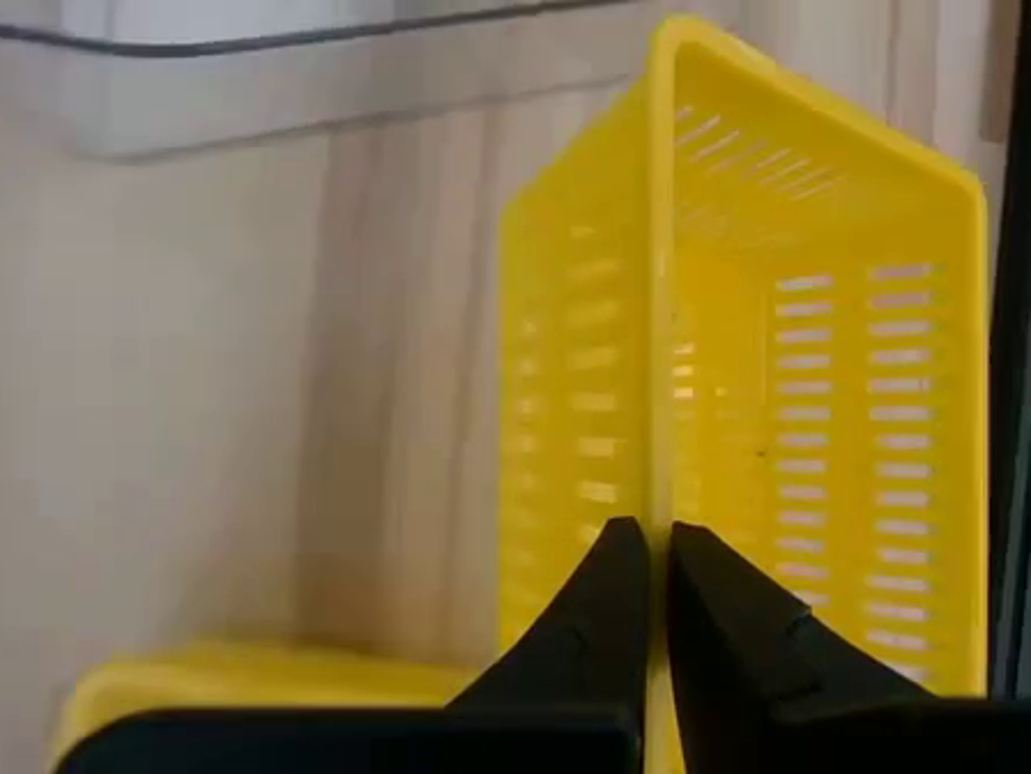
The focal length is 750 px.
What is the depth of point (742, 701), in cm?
6.7
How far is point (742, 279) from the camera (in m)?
0.208
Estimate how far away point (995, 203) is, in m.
0.324
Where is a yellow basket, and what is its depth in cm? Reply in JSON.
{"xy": [742, 240], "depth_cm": 19.9}
